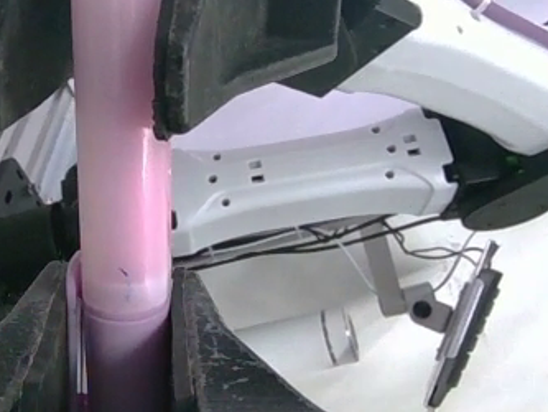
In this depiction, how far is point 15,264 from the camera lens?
49.3 cm

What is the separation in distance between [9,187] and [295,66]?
1.542 ft

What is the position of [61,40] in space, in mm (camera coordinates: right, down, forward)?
(-36, -28, 117)

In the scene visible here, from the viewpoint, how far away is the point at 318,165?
48.2 cm

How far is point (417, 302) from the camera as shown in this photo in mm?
923

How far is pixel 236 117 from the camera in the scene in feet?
2.59

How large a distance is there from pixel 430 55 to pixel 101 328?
0.28 m

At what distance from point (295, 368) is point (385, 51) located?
1.977 ft

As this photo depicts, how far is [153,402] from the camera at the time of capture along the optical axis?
0.259 ft

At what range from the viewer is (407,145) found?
0.49 m

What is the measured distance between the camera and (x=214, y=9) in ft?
0.33

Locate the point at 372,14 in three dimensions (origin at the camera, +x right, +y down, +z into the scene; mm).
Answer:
(38, -76, 291)

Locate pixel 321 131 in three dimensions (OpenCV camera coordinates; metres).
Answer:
(0.050, -0.083, 0.807)

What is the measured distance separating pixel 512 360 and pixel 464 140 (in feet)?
2.91

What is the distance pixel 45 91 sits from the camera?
0.11 meters

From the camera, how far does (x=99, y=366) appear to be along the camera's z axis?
95 mm

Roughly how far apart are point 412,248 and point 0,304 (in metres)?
0.58

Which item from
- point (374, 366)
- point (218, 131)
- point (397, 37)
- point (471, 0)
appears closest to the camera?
point (397, 37)

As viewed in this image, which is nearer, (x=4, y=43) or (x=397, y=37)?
(x=4, y=43)

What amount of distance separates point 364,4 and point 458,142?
0.22 meters

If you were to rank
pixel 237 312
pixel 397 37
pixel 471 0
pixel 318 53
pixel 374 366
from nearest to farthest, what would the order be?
1. pixel 318 53
2. pixel 397 37
3. pixel 471 0
4. pixel 237 312
5. pixel 374 366

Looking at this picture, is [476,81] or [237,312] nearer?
[476,81]

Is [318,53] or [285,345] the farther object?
[285,345]
